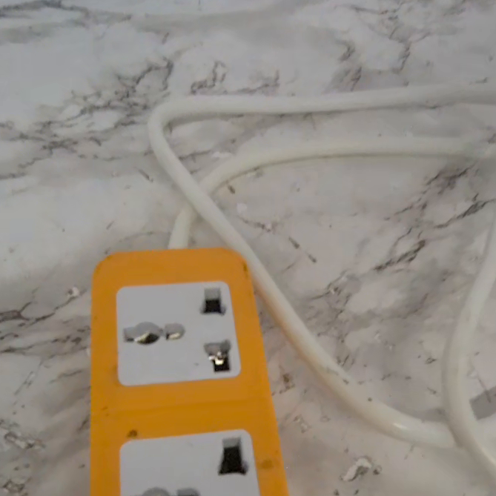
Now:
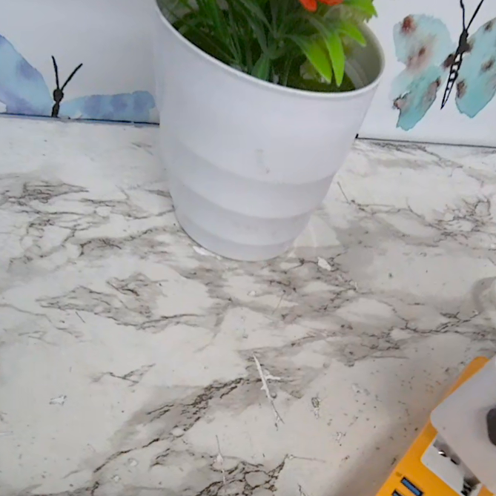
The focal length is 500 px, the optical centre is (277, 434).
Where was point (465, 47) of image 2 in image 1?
out of view
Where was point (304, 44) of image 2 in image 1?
out of view
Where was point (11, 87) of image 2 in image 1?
out of view
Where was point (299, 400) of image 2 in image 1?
out of view
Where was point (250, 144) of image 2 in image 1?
out of view
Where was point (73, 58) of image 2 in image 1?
out of view
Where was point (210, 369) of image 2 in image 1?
out of view
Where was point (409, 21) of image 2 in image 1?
out of view
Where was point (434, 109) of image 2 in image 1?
out of view
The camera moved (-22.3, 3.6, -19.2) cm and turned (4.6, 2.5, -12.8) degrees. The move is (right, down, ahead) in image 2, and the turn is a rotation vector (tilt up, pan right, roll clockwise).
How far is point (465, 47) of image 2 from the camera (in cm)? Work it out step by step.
Same point in image 1: out of view, so can't triangulate
Depth by eye ≈ 45.1 cm
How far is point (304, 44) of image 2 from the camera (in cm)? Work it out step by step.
Same point in image 1: out of view, so can't triangulate
Depth by eye ≈ 22.8 cm
